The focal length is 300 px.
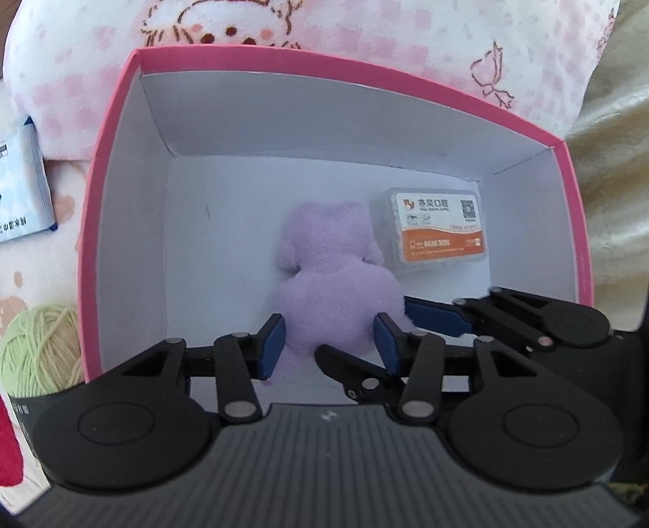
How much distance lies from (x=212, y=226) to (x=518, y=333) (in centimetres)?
19.0

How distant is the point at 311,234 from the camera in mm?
172

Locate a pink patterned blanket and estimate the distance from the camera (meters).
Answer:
(365, 41), 0.161 meters

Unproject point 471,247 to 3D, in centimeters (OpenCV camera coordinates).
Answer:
(11.0, -0.2, 21.4)

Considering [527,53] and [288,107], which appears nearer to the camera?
[288,107]

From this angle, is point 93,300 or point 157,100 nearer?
point 93,300

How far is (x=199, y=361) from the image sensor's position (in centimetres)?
8.7

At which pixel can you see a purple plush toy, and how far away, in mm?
(325, 284), 151 mm

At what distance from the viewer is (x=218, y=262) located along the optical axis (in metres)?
0.188

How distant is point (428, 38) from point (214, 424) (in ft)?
0.786

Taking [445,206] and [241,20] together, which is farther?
[445,206]

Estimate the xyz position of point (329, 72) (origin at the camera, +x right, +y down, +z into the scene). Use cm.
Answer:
(0.1, -8.2, 12.2)

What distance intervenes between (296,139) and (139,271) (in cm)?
12.4

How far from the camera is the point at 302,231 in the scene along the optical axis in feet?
0.577

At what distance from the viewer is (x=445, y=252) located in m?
0.205

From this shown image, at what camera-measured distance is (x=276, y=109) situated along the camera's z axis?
0.488 ft

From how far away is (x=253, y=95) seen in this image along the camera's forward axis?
0.133 meters

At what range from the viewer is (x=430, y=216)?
8.01 inches

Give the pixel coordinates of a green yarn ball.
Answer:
(37, 349)

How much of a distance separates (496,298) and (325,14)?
0.199m

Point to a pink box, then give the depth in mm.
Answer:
(122, 163), 101 mm
